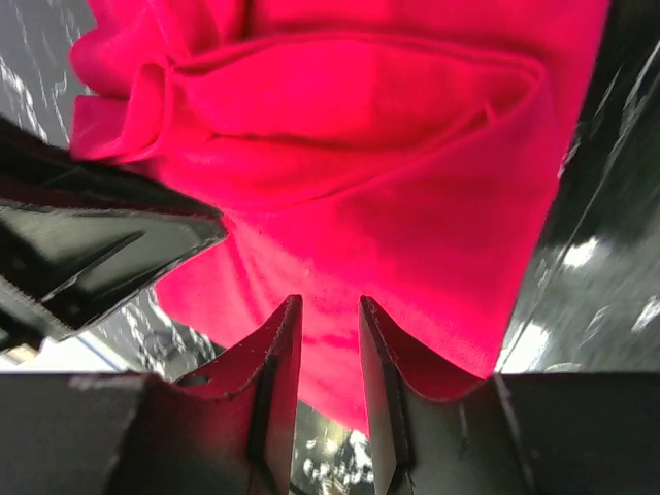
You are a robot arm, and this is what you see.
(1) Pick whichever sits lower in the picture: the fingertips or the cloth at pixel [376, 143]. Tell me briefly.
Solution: The fingertips are lower in the picture.
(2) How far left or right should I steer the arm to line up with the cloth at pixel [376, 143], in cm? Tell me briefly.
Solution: About 1.6 cm right, I think.
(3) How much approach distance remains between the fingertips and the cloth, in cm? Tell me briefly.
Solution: The cloth: 3.3 cm.
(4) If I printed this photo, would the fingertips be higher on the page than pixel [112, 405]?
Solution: Yes.
